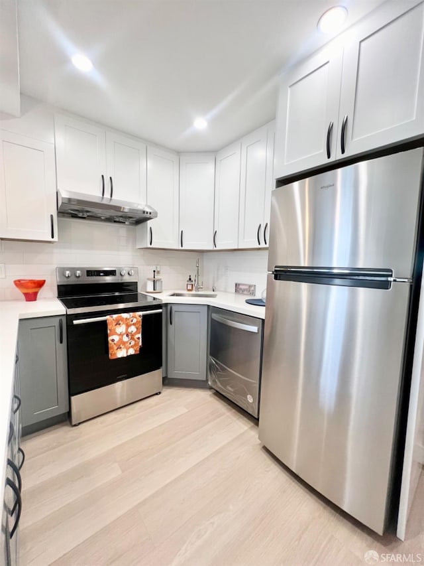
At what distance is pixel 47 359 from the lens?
1.72m

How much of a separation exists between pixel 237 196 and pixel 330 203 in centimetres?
129

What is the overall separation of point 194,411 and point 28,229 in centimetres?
196

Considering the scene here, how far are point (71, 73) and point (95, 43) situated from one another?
33 cm

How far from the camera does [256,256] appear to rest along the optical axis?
8.40ft

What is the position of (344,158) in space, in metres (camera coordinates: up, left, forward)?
(0.64, -0.69, 1.27)

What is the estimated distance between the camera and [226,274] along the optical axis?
2.90 m

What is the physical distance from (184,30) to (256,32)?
375mm

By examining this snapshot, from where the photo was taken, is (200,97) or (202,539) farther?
(200,97)

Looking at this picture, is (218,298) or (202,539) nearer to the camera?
(202,539)

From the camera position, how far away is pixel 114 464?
60.3 inches

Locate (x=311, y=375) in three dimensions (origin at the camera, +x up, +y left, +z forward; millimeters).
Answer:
(-495, -529, 1306)

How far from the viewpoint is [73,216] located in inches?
89.3

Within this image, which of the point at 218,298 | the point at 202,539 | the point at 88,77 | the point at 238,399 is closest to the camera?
the point at 202,539

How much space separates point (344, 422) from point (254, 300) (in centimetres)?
110

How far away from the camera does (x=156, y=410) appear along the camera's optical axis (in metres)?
2.08

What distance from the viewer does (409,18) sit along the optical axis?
3.37 feet

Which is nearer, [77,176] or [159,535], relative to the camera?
[159,535]

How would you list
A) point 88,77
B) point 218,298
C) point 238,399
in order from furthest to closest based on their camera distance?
point 218,298, point 238,399, point 88,77

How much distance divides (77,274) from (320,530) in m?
2.45

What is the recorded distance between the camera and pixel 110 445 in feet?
5.52

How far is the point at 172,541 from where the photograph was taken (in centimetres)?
113

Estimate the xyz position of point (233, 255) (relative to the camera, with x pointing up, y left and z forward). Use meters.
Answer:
(0.31, -0.25, 2.81)
